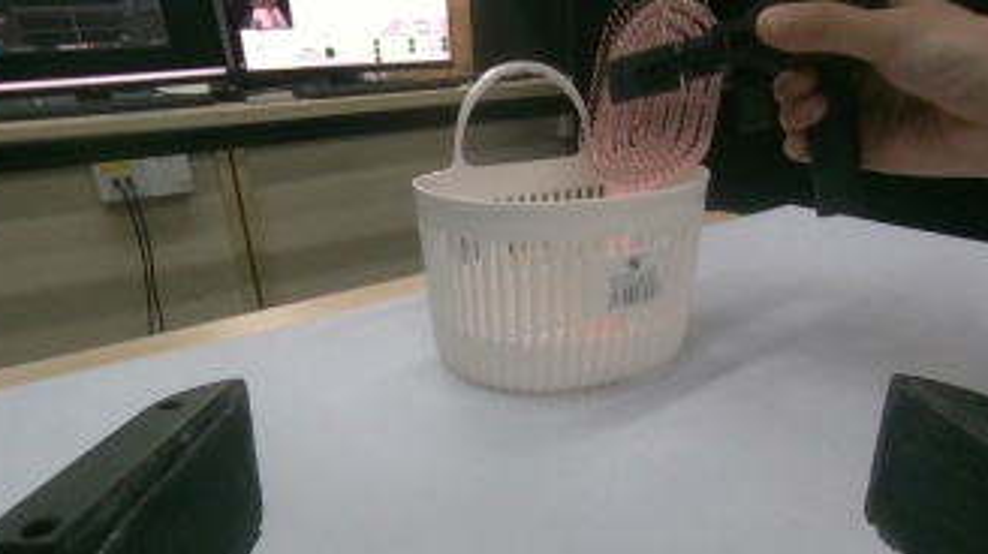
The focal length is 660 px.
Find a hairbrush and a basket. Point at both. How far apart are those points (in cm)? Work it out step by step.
Hairbrush: at (658, 112), depth ≈ 35.9 cm
Basket: at (558, 278), depth ≈ 30.5 cm
Gap in the image plane ≈ 11.5 cm
Depth gap = 35.9 - 30.5 = 5.4 cm
Distance = sqrt(gap in the image plane^2 + depth gap^2) = sqrt(11.5^2 + 5.4^2) = 12.7 cm
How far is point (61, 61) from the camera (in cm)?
143.9
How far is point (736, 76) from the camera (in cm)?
34.5
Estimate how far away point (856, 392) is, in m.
0.329
